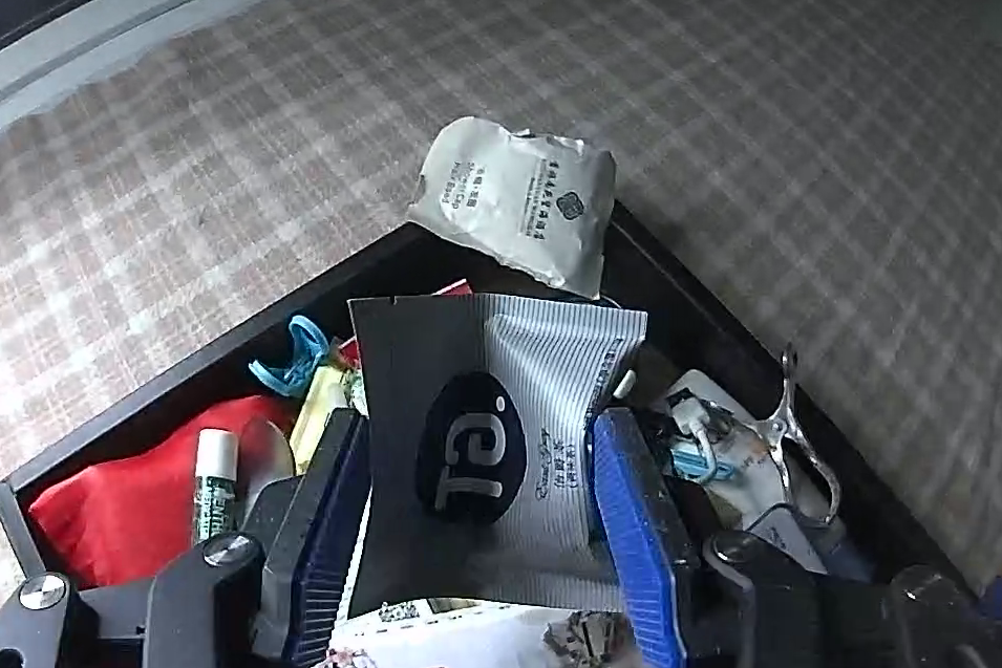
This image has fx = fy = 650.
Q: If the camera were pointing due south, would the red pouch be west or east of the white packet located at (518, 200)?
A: east
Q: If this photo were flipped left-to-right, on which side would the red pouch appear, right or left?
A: right
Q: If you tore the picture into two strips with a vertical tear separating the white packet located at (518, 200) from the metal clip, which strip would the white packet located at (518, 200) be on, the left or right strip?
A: left
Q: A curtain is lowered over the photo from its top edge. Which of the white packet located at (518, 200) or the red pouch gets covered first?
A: the white packet
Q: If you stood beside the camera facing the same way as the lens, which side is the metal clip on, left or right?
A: right
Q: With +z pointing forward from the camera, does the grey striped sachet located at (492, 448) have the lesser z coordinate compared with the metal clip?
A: yes
